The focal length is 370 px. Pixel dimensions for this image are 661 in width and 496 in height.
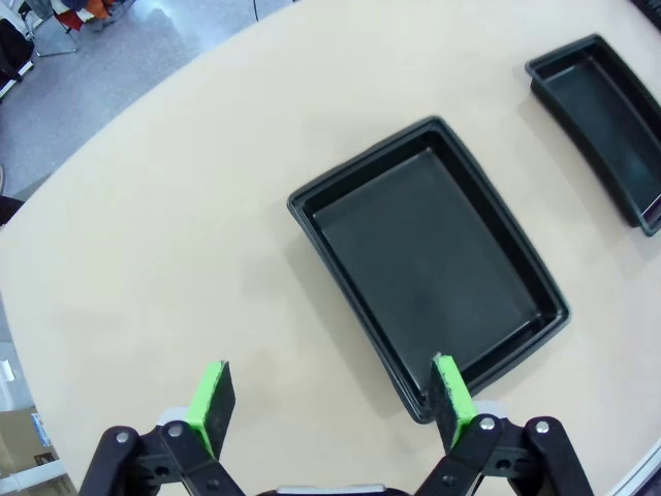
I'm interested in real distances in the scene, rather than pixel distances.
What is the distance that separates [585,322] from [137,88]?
175.7 centimetres

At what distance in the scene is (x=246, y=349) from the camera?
0.281m

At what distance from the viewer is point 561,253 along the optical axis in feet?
0.883

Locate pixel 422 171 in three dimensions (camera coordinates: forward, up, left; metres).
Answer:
(0.292, 0.066, -0.075)

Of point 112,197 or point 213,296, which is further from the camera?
point 112,197

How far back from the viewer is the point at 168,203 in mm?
311

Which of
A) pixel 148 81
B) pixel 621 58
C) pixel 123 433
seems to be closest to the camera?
pixel 123 433

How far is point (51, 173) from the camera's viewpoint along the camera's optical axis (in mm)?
1378

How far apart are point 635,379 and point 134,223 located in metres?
0.483

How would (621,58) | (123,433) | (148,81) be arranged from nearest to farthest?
(123,433) < (621,58) < (148,81)

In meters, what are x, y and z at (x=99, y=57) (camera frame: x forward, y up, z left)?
(1.491, 1.024, 1.212)

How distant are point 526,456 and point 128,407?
31.6 centimetres

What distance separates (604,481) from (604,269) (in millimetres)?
198

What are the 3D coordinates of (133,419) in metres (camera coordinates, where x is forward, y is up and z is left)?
(0.278, -0.149, 0.177)

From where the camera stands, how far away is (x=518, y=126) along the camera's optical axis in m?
0.293

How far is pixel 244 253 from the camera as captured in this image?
0.969ft

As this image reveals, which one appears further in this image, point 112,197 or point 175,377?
point 112,197

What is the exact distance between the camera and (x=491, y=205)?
260mm

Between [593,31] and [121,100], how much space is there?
5.632 feet

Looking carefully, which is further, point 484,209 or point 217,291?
point 217,291

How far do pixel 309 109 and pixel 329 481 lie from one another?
313 mm

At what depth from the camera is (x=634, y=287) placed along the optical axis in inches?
10.03

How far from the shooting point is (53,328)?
0.302m
